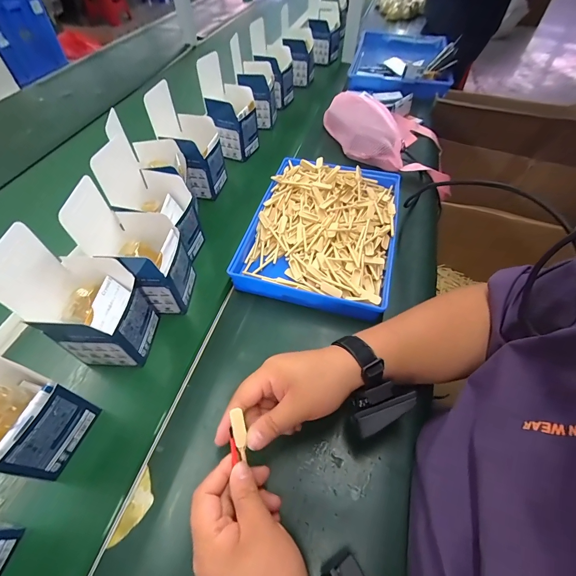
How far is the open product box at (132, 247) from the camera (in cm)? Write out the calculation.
Opposite edges: (71, 192), (192, 290)
True size ≈ 20.9 cm
Apparent size = √((192 − 71)² + (290 − 192)²) = 156 px
Focal length ≈ 310 px
Depth = focal length × true size ÷ apparent size = 310 × 20.9 ÷ 156 = 41.5 cm
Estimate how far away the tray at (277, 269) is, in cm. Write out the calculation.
Opposite edges: (228, 265), (388, 303)
True size ≈ 27.7 cm
Apparent size = √((388 − 228)² + (303 − 265)²) = 164 px
Depth = focal length × true size ÷ apparent size = 310 × 27.7 ÷ 164 = 52.4 cm
